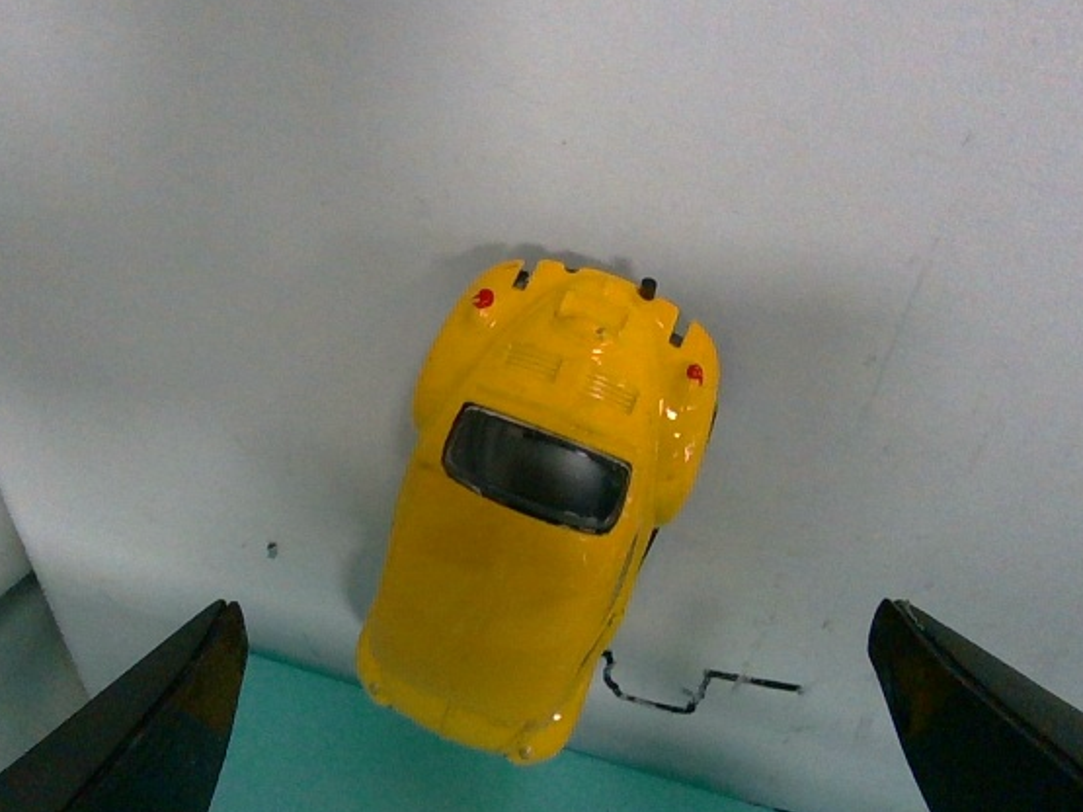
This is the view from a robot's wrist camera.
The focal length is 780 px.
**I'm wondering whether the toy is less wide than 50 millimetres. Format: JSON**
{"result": true}

